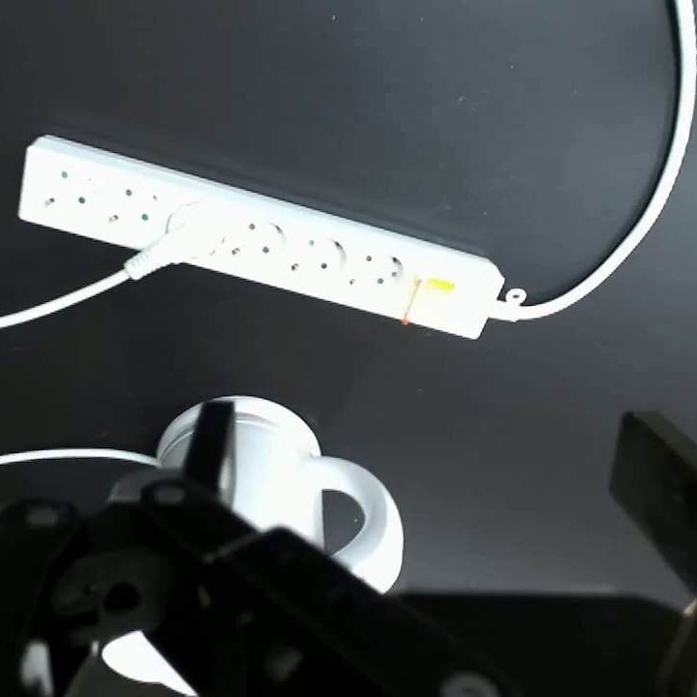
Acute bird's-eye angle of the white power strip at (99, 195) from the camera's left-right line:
17°
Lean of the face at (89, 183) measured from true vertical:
89°
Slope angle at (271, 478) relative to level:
88°
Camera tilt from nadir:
28°
